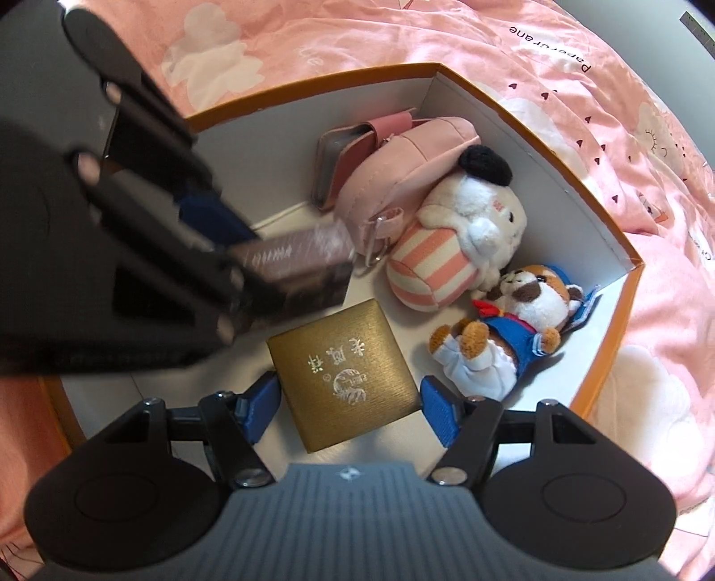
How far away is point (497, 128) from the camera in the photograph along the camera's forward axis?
205 mm

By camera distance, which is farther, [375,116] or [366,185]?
[375,116]

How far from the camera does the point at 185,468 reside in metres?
0.054

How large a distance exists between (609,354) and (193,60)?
426 mm

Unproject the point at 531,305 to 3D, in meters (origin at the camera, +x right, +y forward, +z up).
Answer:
(0.115, 0.192, -0.002)

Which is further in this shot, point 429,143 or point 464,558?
point 429,143

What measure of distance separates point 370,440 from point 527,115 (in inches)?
14.89

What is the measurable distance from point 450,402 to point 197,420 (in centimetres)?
8.1

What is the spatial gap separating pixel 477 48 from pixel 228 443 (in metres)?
0.483

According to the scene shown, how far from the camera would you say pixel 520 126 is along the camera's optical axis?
0.191 meters

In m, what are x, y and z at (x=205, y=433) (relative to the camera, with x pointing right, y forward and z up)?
(-0.037, 0.075, -0.034)

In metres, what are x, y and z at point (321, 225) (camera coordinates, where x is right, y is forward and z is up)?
(-0.014, 0.157, 0.036)

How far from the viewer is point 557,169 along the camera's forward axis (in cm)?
18.7

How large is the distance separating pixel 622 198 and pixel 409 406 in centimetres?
39.6

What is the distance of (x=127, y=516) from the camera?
0.127 feet

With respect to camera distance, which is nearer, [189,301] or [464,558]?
[464,558]

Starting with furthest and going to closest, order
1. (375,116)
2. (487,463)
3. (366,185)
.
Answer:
(375,116)
(366,185)
(487,463)

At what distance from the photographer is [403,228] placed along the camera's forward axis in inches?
8.55

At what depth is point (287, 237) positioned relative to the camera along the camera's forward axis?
0.152 metres

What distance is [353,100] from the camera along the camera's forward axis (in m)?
0.193

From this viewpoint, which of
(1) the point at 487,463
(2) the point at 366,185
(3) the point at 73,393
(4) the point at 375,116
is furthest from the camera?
(4) the point at 375,116

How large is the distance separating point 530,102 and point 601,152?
138mm

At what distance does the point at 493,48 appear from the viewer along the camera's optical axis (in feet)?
1.056
